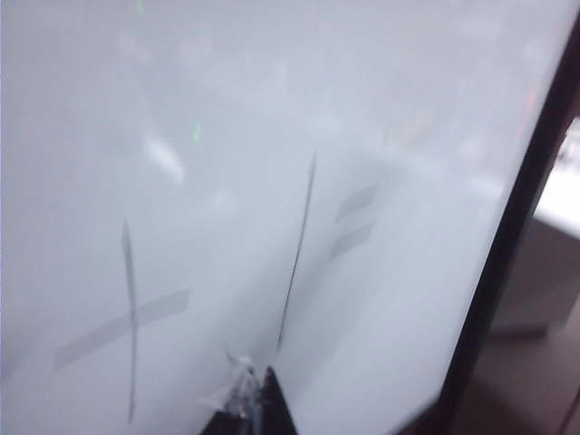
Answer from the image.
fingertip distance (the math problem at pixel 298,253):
15.7 cm
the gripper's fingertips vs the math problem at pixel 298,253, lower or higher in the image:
lower
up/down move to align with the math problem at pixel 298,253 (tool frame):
down: 6.1 cm
